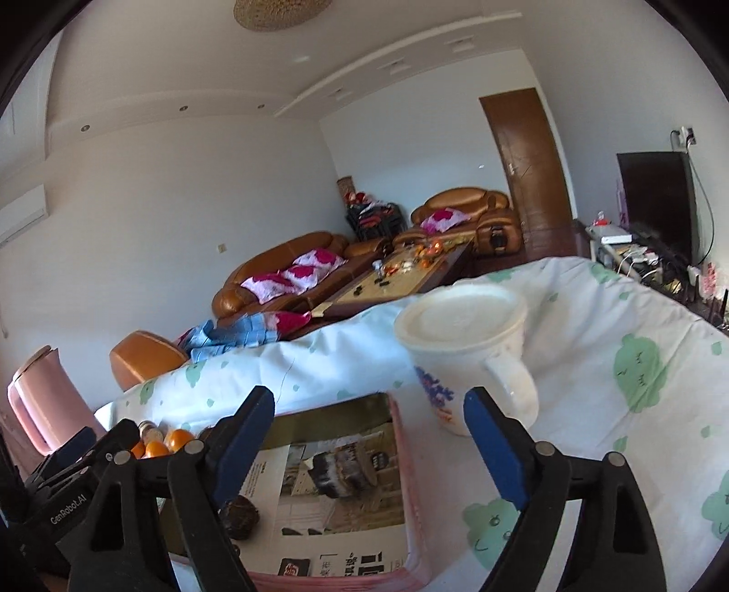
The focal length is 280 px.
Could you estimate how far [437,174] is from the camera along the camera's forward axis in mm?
3667

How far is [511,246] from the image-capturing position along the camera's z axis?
2707 millimetres

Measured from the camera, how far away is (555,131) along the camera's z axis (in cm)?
258.7

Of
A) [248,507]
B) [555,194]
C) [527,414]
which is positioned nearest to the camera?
[527,414]

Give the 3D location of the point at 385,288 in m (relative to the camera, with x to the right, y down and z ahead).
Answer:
(0.104, -0.145, 1.633)

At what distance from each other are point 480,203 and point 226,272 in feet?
10.227

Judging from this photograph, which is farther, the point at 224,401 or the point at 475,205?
the point at 475,205

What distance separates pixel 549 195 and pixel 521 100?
1454 mm

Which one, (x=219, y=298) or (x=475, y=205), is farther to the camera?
(x=475, y=205)

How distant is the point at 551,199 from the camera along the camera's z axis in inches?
122.29

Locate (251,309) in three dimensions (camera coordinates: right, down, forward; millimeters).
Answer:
(-985, -36, 2226)

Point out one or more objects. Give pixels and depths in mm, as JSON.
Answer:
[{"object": "lidded white mug", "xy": [465, 346], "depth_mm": 153}, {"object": "tray", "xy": [406, 456], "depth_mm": 155}, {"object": "oranges", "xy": [178, 437], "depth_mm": 261}, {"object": "dark fruit", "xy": [239, 517], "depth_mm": 147}]

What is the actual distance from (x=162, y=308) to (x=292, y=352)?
2503mm

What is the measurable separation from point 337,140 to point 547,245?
3619 mm

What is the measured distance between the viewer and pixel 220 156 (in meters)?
2.580

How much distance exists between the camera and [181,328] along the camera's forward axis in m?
2.217

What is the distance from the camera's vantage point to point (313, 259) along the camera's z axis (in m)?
2.991

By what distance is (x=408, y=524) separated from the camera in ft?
0.345
